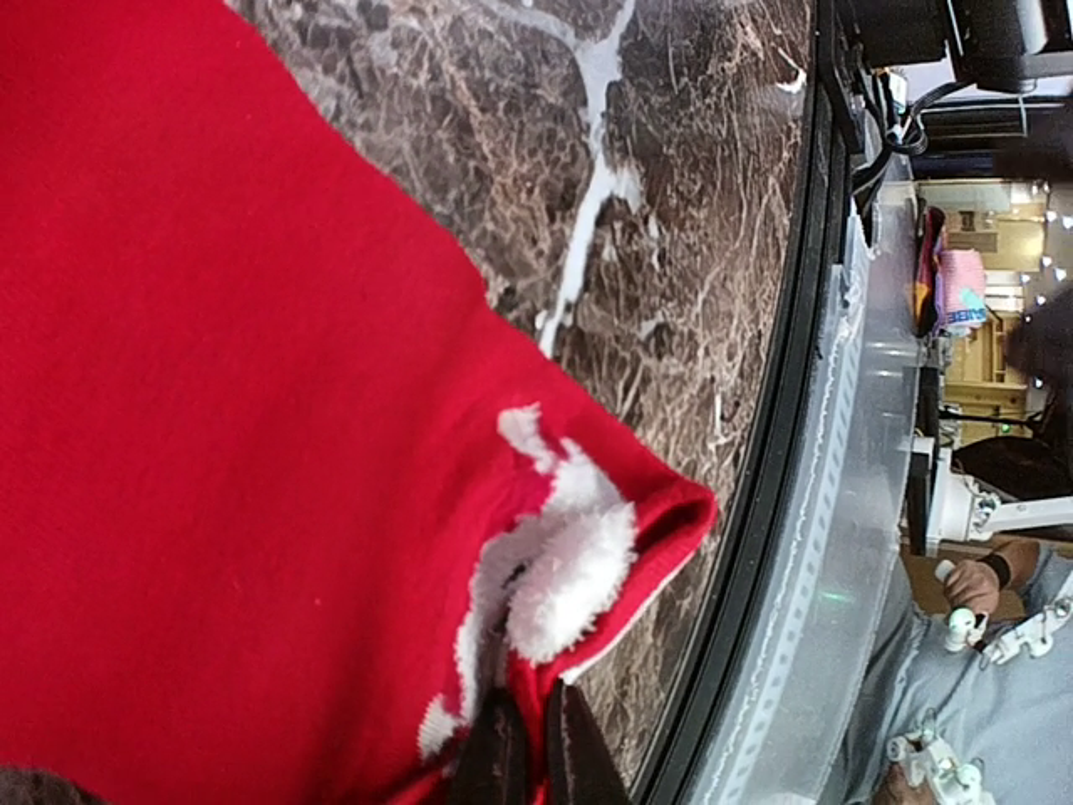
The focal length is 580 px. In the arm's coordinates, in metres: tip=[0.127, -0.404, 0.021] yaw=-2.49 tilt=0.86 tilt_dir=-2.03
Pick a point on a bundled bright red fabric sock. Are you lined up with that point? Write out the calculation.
Bundled bright red fabric sock: pixel (311, 502)
Where the gripper would land if it went straight down: (534, 705)
Error right in the picture ≈ -0.038 m
Error up in the picture ≈ 0.044 m
Picture right, in the arm's axes = (cos(yaw), sin(yaw)) = (cos(-2.49), sin(-2.49)) = (-0.795, -0.606)
Picture up, in the arm's axes = (-sin(yaw), cos(yaw)) = (0.606, -0.795)
Move = error right × picture right + error up × picture up = -0.038 × (-0.795, -0.606) + 0.044 × (0.606, -0.795) = (0.057, -0.012) m
Goal = tip + move = (0.127, -0.404) + (0.057, -0.012) = (0.184, -0.416) m
Distance to move = √(0.057² + (-0.012)²) = 0.058 m
Lined up (within 0.02 m)? 0.058 ≥ 0.02, so no
